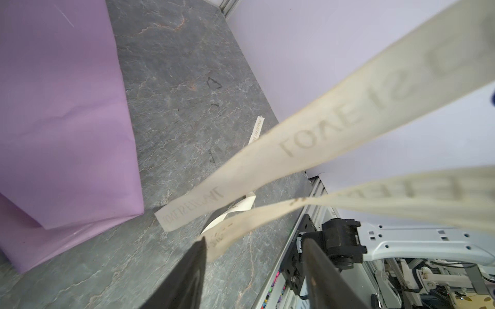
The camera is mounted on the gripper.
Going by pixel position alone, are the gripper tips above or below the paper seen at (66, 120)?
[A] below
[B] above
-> A
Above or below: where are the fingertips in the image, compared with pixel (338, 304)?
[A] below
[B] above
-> B
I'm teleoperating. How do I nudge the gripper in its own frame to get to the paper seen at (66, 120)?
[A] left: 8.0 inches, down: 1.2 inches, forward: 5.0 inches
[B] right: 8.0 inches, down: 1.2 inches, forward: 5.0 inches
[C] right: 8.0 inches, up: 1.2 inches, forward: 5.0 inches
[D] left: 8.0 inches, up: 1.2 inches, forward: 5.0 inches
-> D
